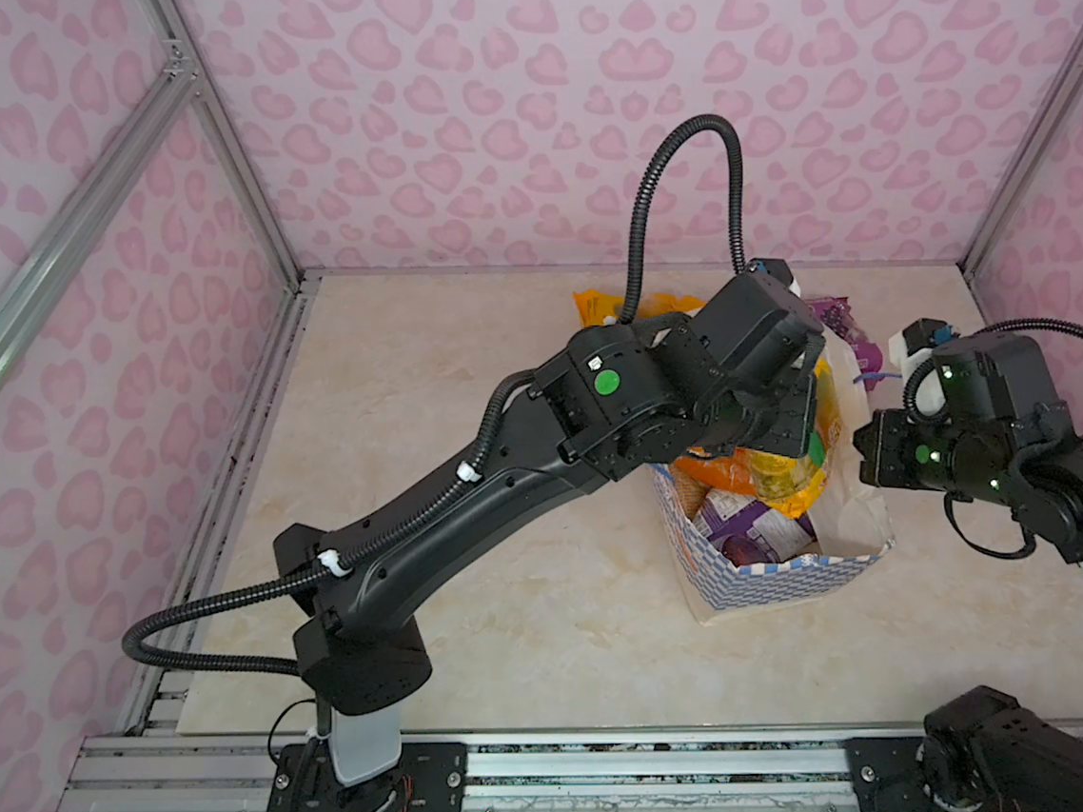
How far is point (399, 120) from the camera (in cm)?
104.1
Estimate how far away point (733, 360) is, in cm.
42.4
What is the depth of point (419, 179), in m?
1.12
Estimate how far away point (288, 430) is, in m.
1.03
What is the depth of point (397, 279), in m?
1.22
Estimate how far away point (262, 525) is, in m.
0.94
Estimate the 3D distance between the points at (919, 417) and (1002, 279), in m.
0.77
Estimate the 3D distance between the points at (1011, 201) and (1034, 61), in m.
0.23
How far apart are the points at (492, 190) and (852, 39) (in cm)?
56.8
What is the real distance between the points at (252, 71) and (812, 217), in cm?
87.6
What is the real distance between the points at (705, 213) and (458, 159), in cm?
41.0
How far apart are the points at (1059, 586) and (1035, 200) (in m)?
0.58
